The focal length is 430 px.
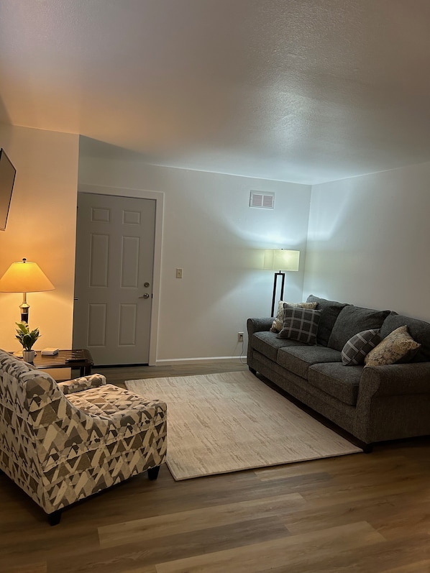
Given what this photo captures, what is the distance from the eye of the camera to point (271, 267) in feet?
17.3

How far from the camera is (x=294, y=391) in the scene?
4211 mm

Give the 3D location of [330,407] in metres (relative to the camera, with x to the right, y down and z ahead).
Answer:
(0.98, 1.02, 3.66)

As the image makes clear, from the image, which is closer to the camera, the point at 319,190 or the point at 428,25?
the point at 428,25

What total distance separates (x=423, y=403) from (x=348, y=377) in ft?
1.97

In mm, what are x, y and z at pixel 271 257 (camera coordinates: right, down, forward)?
(689, -351, 5277)

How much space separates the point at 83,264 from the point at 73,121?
1.92m

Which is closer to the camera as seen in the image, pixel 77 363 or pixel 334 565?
pixel 334 565

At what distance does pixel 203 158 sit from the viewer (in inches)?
179

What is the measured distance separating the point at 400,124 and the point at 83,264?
349 centimetres

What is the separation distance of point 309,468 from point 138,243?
3.15 meters

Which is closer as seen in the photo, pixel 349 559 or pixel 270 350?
pixel 349 559

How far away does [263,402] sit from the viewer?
419cm

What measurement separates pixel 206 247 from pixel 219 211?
1.60 feet

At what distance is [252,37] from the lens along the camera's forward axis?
1862mm

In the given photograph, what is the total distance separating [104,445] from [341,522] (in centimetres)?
140

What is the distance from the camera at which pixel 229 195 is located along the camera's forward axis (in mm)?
5395

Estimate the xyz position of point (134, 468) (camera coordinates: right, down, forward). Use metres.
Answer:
(-0.49, 1.10, 2.61)

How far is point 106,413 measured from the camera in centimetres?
260

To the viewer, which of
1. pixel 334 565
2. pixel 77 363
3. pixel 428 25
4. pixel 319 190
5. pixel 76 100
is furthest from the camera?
pixel 319 190

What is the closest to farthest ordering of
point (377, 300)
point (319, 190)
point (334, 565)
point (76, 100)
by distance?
1. point (334, 565)
2. point (76, 100)
3. point (377, 300)
4. point (319, 190)

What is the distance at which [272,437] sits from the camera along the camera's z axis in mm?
3441

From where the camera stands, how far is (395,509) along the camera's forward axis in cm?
258
